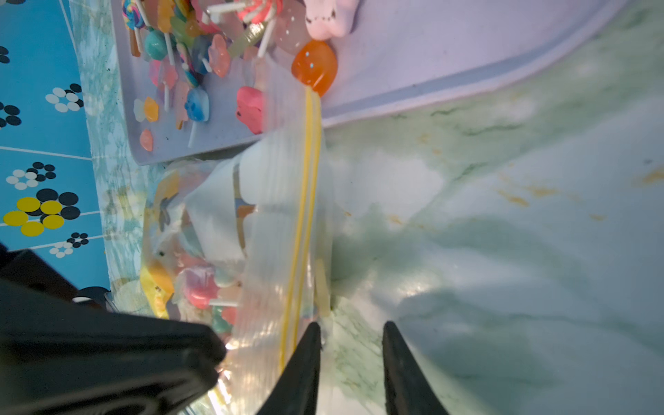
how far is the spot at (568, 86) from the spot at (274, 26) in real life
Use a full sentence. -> The real-world distance between the spot at (274, 26) and the spot at (568, 86) is approximately 11.7 cm.
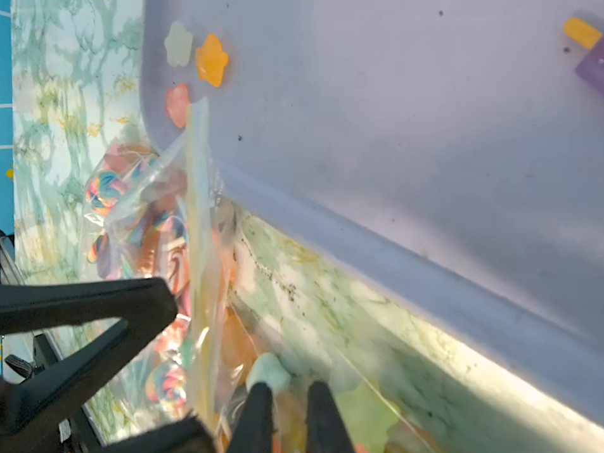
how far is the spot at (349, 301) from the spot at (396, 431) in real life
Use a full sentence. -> The real-world distance between the spot at (396, 431) and the spot at (349, 301) is approximately 4.2 cm.
